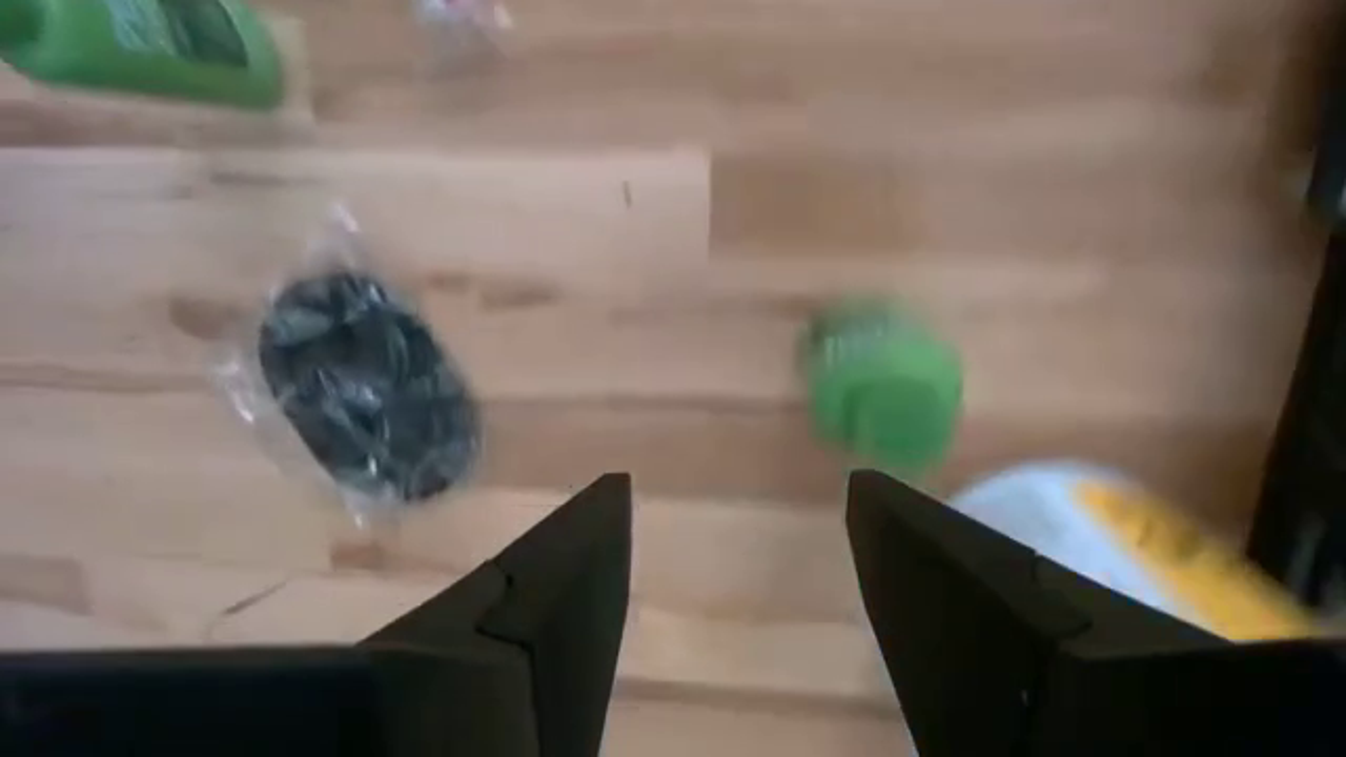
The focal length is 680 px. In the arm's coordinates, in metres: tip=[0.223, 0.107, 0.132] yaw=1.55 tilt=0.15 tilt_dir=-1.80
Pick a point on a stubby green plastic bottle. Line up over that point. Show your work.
Stubby green plastic bottle: pixel (880, 387)
Spot straight below the gripper: (776, 302)
Gap right in the image ≈ 0.025 m
Gap up in the image ≈ 0.002 m
Image right, in the arm's axes = (cos(yaw), sin(yaw)) = (cos(1.55), sin(1.55)) = (0.021, 1.000)
Image up, in the arm's axes = (-sin(yaw), cos(yaw)) = (-1.000, 0.021)
Move = gap right · image right + gap up · image up = 0.025 · (0.021, 1.000) + 0.002 · (-1.000, 0.021) = (-0.001, 0.025) m
New position = tip + move = (0.223, 0.107) + (-0.001, 0.025) = (0.222, 0.132) m
Length of the move = √((-0.001)² + 0.025²) = 0.025 m
Lined up already (within 0.02 m)? 0.025 ≥ 0.02, so no
